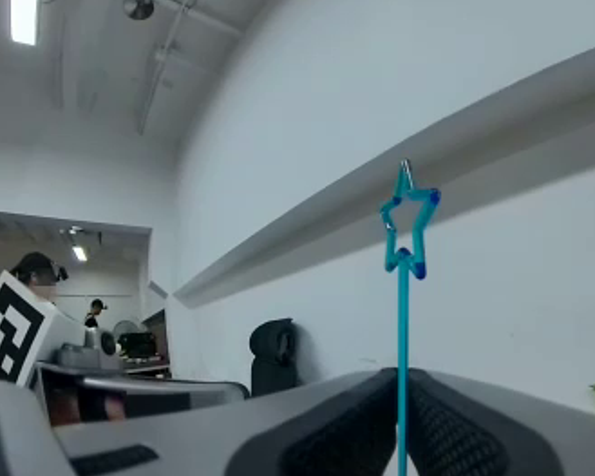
Input: Could you work out the distance between the spot at (x=239, y=310) and the spot at (x=427, y=19)? Give it in cm. A rough figure will do. Don't use digits.
Output: one hundred sixty-six centimetres
Input: Estimate the camera's range to the spot at (x=371, y=120). Give it in cm. A rough figure will do. Don't use digits.
Output: sixty-four centimetres
Input: The spot at (x=149, y=285) — depth? Give it in cm. A rough figure will do. Don't use digits.
Output: two hundred ninety-nine centimetres
Input: From this vantage point, how far off is the spot at (x=427, y=19)? Give it in cm. A rough figure will do. Don't use digits.
Output: fifty-two centimetres
Input: Tell me if the spot at (x=239, y=310) is nearer to the camera than 70 centimetres.
Output: no
Input: How do the spot at (x=201, y=28) and the spot at (x=516, y=266) compare, which is closer to the camera?
Output: the spot at (x=516, y=266)
